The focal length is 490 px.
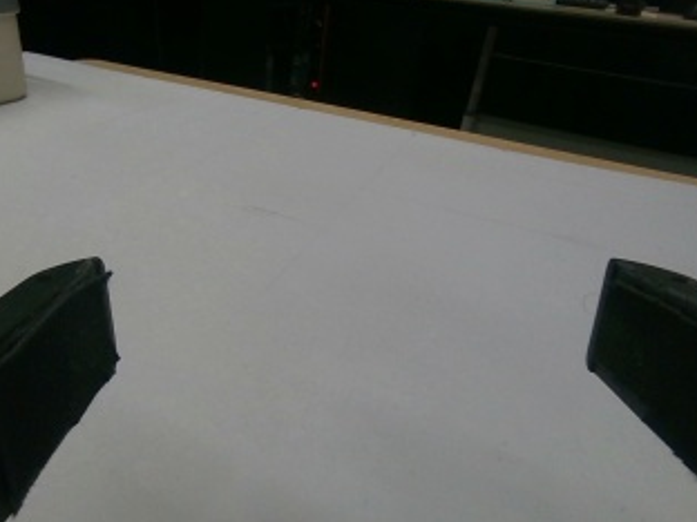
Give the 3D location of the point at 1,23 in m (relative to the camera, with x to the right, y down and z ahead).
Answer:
(-0.314, -0.216, 0.411)

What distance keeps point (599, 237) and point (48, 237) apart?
1.218ft

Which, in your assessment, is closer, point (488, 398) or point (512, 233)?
point (488, 398)

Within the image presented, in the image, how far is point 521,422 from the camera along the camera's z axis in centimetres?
20.5

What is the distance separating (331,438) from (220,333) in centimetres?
7.7

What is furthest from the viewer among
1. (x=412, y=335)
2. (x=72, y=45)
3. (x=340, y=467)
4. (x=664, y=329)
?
(x=72, y=45)

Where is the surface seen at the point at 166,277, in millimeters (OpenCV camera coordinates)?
(-101, 9, 261)

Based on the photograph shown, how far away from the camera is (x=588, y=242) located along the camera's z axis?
352 mm

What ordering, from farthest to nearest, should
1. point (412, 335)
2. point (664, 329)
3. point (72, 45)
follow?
point (72, 45) > point (412, 335) > point (664, 329)

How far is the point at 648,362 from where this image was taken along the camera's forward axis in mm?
77

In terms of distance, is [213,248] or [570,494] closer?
[570,494]

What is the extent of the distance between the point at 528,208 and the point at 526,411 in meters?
0.219

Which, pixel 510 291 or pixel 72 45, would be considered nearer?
pixel 510 291

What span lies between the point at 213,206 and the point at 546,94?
5.219 ft

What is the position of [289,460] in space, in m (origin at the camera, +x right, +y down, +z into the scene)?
(-0.022, 0.073, 0.176)

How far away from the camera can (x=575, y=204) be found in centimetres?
41.1

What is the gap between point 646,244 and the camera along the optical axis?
0.361 m

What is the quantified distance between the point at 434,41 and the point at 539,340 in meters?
1.613

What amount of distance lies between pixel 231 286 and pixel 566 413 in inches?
6.71

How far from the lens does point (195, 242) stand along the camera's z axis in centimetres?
29.5

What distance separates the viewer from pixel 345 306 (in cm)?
25.7

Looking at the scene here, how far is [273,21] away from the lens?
5.641 ft

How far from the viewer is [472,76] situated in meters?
1.661
